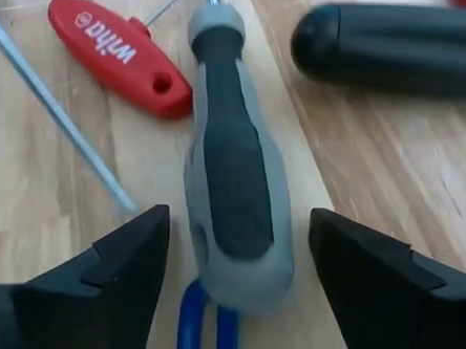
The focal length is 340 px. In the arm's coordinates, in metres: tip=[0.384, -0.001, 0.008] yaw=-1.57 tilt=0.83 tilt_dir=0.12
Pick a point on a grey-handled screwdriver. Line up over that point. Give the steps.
Grey-handled screwdriver: at (232, 198)
Going straight down, the gripper lands at: (241, 222)
Error right in the image: about -0.001 m
Error up in the image: about -0.001 m
Image right, in the arm's axes = (cos(yaw), sin(yaw)) = (cos(-1.57), sin(-1.57)) = (0.001, -1.000)
Image up, in the arm's axes = (-sin(yaw), cos(yaw)) = (1.000, 0.001)
Move = error right * image right + error up * image up = -0.001 * (0.001, -1.000) + (-0.001) * (1.000, 0.001) = (-0.001, 0.001) m
Goal = tip + move = (0.384, -0.001) + (-0.001, 0.001) = (0.383, 0.000) m
Distance to move = sqrt((-0.001)^2 + 0.001^2) = 0.001 m
Lined up to begin with (within 0.02 m)? 0.001 < 0.02, so yes
